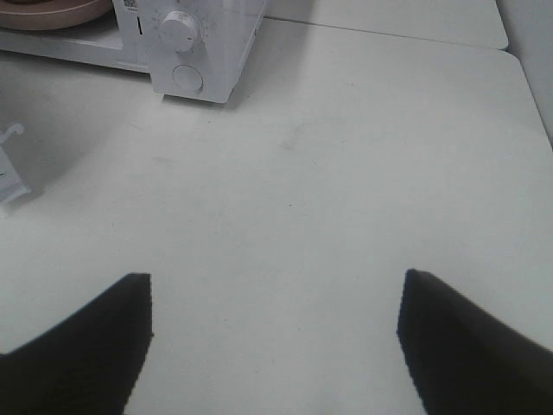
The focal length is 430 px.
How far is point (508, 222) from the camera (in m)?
0.46
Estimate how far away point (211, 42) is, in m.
0.47
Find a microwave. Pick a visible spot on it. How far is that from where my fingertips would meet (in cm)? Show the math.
Where the fingertips would meet: pixel (276, 302), depth ≈ 12.0 cm
Microwave: pixel (191, 43), depth ≈ 45.3 cm
Ahead = object depth - fingertip depth = 45.3 - 12.0 = 33.3 cm
Right of the fingertips ≈ -8.9 cm
Down from the fingertips ≈ -18.5 cm
Distance = √(ahead² + right² + down²) = √(33.3² + (-8.9)² + (-18.5)²) = 39.1 cm
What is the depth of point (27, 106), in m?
0.52
